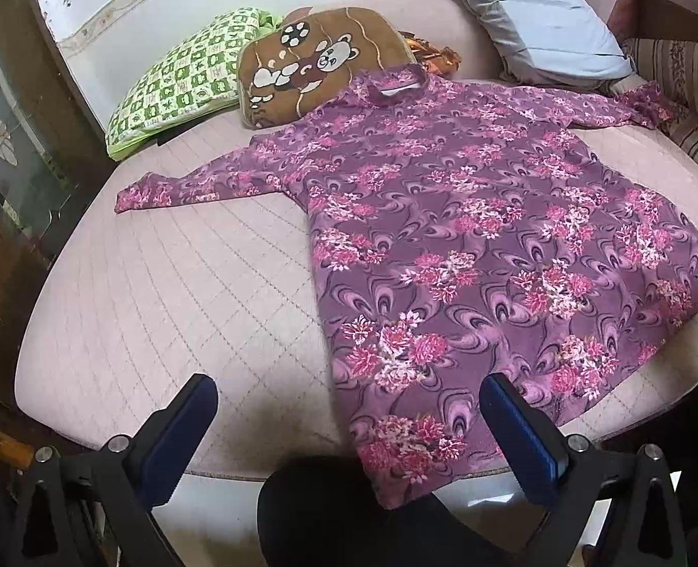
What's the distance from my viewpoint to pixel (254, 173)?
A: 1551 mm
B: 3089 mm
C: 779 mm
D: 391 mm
D: 391 mm

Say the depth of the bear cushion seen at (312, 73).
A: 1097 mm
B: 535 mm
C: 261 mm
B: 535 mm

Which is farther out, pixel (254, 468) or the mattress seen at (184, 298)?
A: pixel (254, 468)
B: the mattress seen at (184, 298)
B: the mattress seen at (184, 298)

